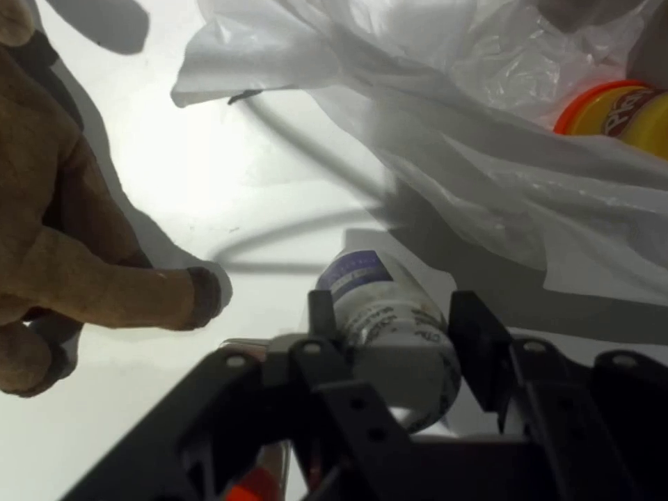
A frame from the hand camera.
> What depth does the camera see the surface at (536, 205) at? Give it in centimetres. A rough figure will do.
17
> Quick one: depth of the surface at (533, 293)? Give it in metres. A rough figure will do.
0.26
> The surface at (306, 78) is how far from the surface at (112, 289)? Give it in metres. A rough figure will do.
0.11
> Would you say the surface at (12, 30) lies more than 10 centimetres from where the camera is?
yes
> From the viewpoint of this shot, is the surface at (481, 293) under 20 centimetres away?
no
